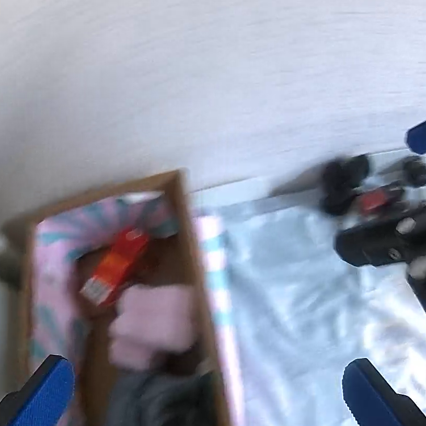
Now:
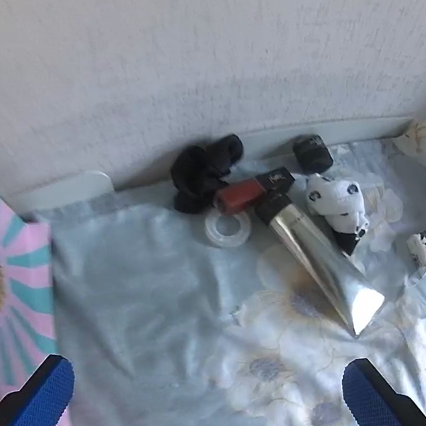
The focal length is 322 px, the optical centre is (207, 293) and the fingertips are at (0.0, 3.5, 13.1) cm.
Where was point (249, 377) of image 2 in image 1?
[383, 341]
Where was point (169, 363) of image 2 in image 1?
[324, 330]
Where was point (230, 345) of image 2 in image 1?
[370, 316]
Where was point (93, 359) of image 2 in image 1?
[262, 328]
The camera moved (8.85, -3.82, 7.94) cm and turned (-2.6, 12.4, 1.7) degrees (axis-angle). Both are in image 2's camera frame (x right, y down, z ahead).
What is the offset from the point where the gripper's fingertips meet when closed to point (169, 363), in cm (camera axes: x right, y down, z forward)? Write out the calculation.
In image 1: (324, 330)
Lens distortion: too large to triangulate
Estimated depth: about 27.6 cm
Right of the camera: about -3.3 cm
Down from the camera: about 6.2 cm
From the fingertips = (right, down, depth) - fingertips = (-3.3, 6.2, 27.6) - (0.0, 3.5, 13.1) = (-3.3, 2.7, 14.5) cm
Is that point where the fingertips would close? no
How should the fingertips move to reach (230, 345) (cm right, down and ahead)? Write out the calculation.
In image 1: (370, 316)
Lens distortion: too large to triangulate
Estimated depth: about 28.2 cm
Right of the camera = (x - centre x) * depth / focal length = (230 - 207) * 28.2 / 322 = 2.0 cm
Down from the camera = (y - centre y) * depth / focal length = (345 - 293) * 28.2 / 322 = 4.6 cm
From the fingertips = (right, down, depth) - fingertips = (2.0, 4.6, 28.2) - (0.0, 3.5, 13.1) = (2.0, 1.1, 15.1) cm
Is that point where the fingertips would close? no
